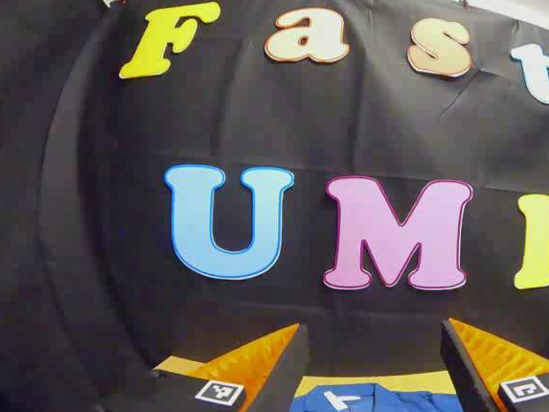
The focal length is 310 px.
Say how far the yellow table at column 395, row 383 is from the spot at column 200, row 282. Answer in a sentence.
The vector from the yellow table at column 395, row 383 to the spot at column 200, row 282 has a length of 59 cm.

Compute the depth of the yellow table at column 395, row 383 in camera coordinates. Answer in a sentence.
The distance from the camera to the yellow table at column 395, row 383 is 64 cm.

How far from the camera would you say the spot at column 318, row 200 is? Answer in a sentence.
The distance from the camera to the spot at column 318, row 200 is 73 cm.

Between the spot at column 371, row 303 and the spot at column 329, row 307, what's the distance? Answer in a sentence.
The distance separating the spot at column 371, row 303 and the spot at column 329, row 307 is roughly 11 cm.

i need the depth for the spot at column 329, row 307
Answer in a sentence.
The spot at column 329, row 307 has a depth from the camera of 72 cm.

What depth would a depth sensor at the camera report for the spot at column 171, row 167? Answer in a sentence.
The spot at column 171, row 167 lies at roughly 80 cm from the camera.

camera to the spot at column 205, row 10 distance pls
Answer in a sentence.
The photo places the spot at column 205, row 10 at a depth of 81 cm.

